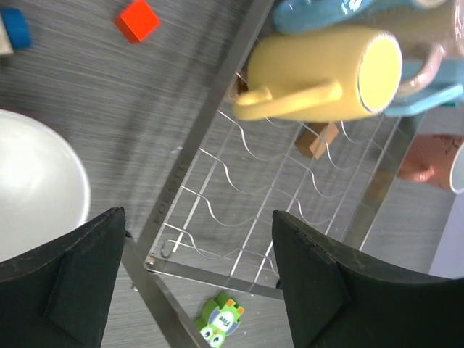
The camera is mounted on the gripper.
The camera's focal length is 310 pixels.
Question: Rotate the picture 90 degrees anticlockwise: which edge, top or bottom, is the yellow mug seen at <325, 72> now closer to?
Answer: top

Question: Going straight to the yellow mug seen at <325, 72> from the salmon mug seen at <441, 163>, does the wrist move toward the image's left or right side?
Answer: left

